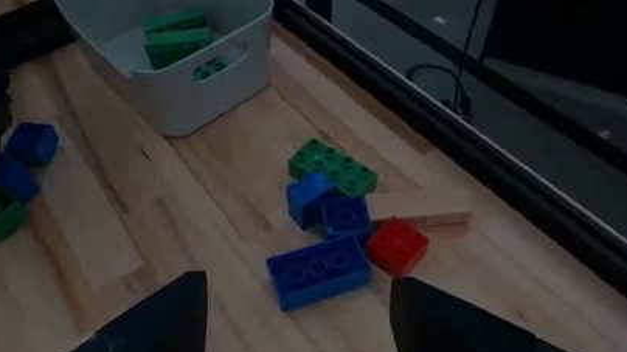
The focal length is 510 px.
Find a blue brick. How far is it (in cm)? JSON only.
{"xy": [323, 269], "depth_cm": 33.9}
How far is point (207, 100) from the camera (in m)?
0.435
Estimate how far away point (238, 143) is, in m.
0.445
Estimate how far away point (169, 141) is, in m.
0.453
